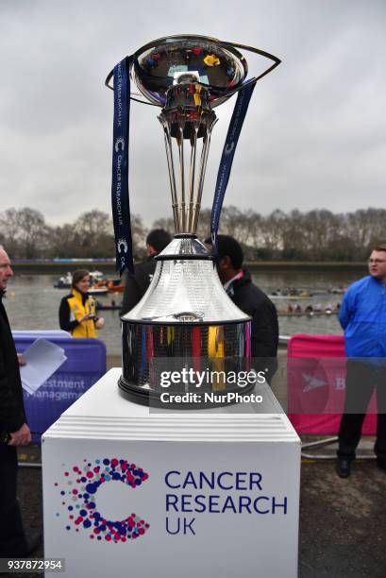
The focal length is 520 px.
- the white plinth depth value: 94.8 cm.
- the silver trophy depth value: 114.2 cm.
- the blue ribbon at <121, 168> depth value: 113.4 cm.
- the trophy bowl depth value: 113.1 cm.
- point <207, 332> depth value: 104.2 cm.
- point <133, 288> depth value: 161.6 cm.
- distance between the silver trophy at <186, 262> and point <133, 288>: 50.7 cm.
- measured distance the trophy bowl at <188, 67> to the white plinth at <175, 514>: 90.9 cm.
